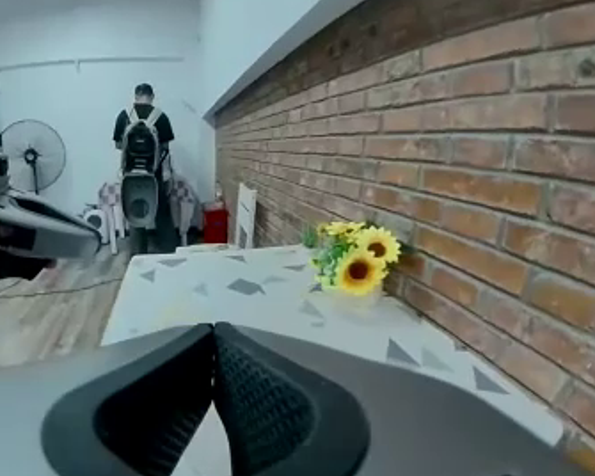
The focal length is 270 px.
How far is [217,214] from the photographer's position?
2.287 meters

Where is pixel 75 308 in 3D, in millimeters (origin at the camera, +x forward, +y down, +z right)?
(1431, 547, -1471)

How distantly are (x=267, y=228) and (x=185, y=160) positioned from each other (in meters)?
1.891

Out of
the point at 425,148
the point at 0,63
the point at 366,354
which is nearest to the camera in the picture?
the point at 366,354

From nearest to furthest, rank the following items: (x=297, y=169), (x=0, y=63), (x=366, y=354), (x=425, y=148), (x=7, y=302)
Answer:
(x=366, y=354)
(x=425, y=148)
(x=297, y=169)
(x=7, y=302)
(x=0, y=63)

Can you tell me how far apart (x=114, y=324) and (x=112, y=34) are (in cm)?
323.8

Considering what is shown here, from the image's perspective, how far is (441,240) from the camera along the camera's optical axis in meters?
0.513

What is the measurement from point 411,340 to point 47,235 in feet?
1.838

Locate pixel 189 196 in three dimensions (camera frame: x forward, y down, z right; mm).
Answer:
(2440, -398, -1039)

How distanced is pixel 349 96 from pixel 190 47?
2.692 metres

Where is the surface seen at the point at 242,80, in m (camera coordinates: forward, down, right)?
(1.220, -0.805, -0.248)

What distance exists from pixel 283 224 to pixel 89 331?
4.377ft

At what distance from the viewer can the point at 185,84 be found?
8.106 feet

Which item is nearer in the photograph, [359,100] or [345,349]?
[345,349]

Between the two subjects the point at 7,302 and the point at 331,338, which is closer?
the point at 331,338

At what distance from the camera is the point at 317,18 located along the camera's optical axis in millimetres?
591

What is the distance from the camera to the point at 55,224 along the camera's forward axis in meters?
0.155

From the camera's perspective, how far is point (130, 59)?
2123mm

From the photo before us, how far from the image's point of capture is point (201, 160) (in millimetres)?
2789

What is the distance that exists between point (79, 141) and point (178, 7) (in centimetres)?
193.0

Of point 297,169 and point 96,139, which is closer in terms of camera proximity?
point 297,169

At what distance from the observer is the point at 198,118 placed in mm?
2639

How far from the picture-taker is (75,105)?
6.640 feet
